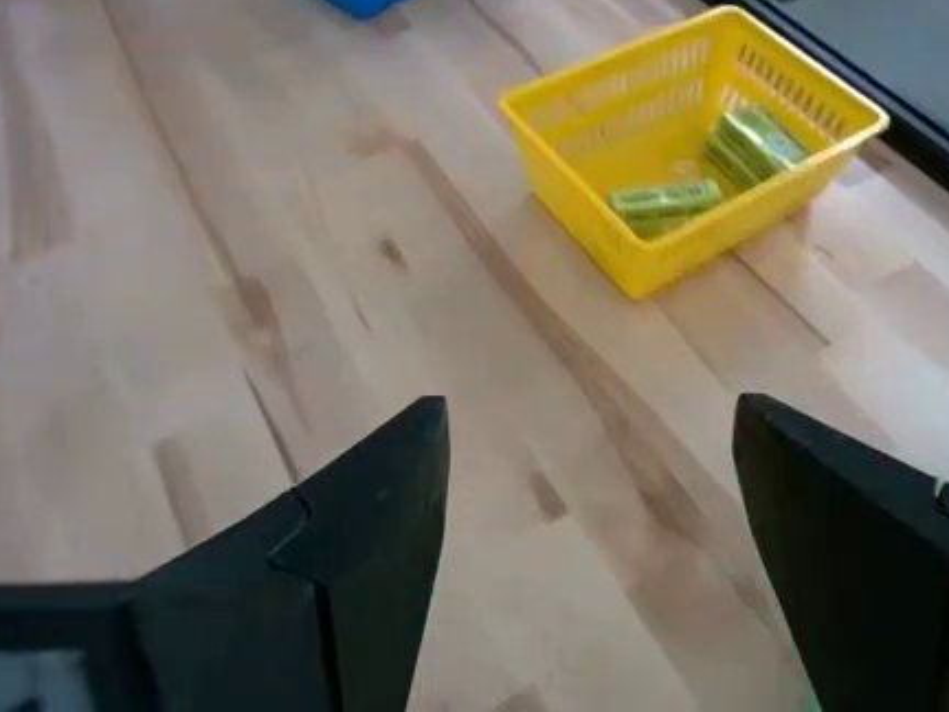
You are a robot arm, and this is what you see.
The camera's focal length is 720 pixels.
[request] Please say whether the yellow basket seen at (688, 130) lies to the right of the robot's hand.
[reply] Yes
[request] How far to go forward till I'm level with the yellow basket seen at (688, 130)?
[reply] 32.1cm
